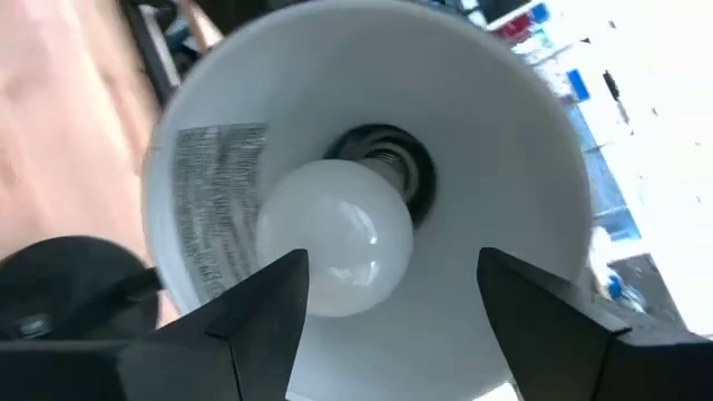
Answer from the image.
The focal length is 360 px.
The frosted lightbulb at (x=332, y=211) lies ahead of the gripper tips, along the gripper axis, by 2.3 centimetres.
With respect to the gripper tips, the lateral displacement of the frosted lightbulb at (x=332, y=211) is 2.1 centimetres left.
